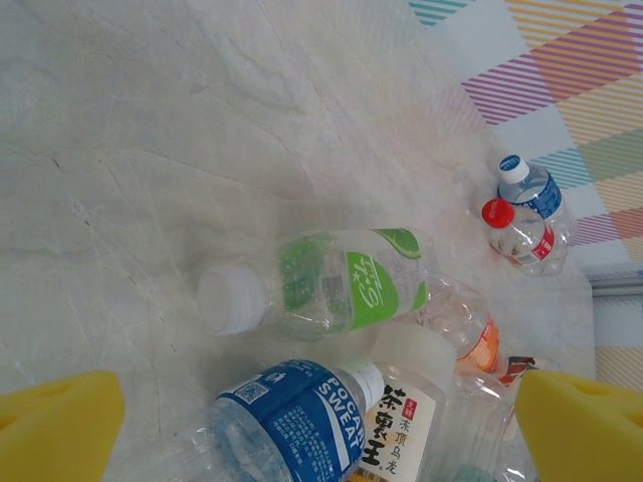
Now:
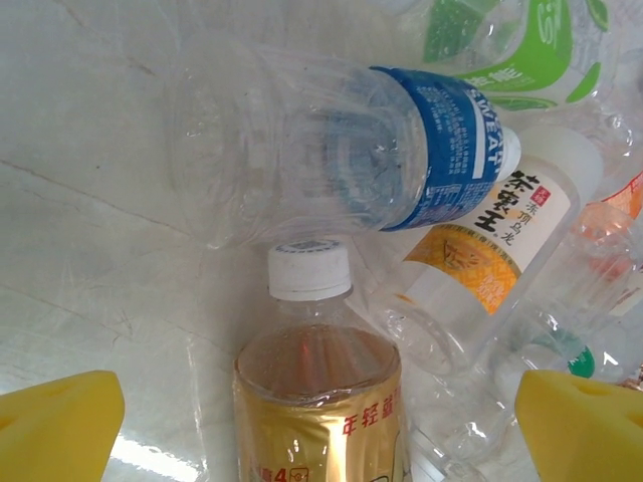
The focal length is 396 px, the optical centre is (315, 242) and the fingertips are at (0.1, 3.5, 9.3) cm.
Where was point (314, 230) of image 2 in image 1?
out of view
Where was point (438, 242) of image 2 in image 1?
out of view
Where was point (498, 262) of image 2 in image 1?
out of view
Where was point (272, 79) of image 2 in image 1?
out of view
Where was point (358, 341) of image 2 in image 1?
out of view
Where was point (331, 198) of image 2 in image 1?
out of view
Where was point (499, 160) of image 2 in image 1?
[361, 437]
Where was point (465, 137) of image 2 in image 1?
[324, 449]
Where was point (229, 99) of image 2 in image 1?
out of view
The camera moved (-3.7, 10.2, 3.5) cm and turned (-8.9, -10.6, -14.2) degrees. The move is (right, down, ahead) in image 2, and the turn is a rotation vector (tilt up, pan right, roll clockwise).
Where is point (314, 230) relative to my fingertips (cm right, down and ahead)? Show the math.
Same point in image 1: out of view, so can't triangulate
Estimated depth ≈ 13.4 cm
Right of the camera = (x - centre x) · depth / focal length = (314 - 315) · 13.4 / 396 = 0.0 cm
Down from the camera = (y - centre y) · depth / focal length = (230 - 242) · 13.4 / 396 = -0.4 cm
From the fingertips = (right, down, depth) - fingertips = (0.0, -0.4, 13.4) - (0.1, 3.5, 9.3) = (-0.1, -3.9, 4.1) cm
Is that point where the fingertips would close? no
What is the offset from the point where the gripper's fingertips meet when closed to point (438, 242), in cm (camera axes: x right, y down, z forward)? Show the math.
Same point in image 1: out of view, so can't triangulate
Estimated depth ≈ 19.0 cm
Right of the camera = (x - centre x) · depth / focal length = (438 - 315) · 19.0 / 396 = 5.9 cm
Down from the camera = (y - centre y) · depth / focal length = (242 - 242) · 19.0 / 396 = 0.0 cm
From the fingertips = (right, down, depth) - fingertips = (5.9, 0.0, 19.0) - (0.1, 3.5, 9.3) = (5.8, -3.5, 9.7) cm
Is that point where the fingertips would close? no
